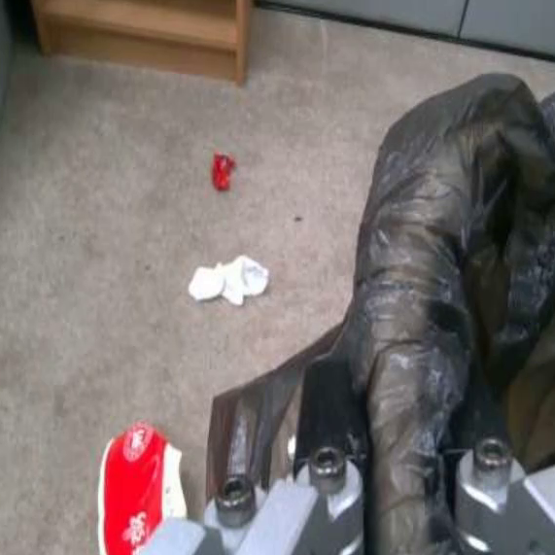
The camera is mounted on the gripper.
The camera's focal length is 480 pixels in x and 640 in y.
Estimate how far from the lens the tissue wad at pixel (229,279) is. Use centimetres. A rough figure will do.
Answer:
Around 71 cm
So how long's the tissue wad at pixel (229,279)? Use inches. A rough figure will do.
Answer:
Around 5 in
